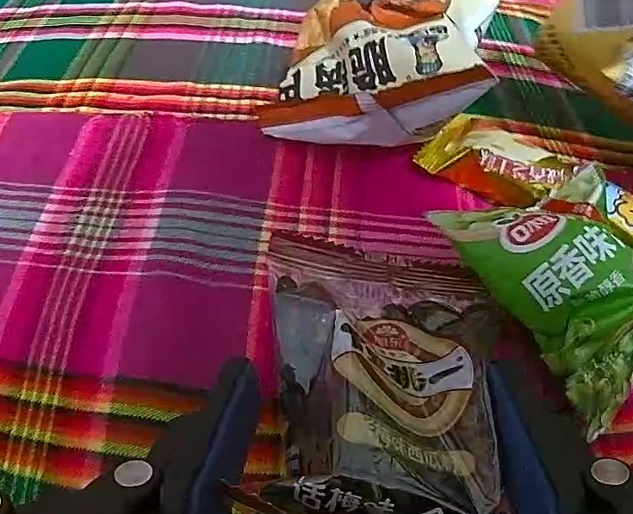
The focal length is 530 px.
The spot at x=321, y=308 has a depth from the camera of 122 mm.
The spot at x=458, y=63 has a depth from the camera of 136 mm.
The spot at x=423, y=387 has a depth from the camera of 107 mm.
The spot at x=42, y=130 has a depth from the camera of 183 mm.
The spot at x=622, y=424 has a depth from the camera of 130 mm.
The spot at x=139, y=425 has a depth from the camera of 123 mm.
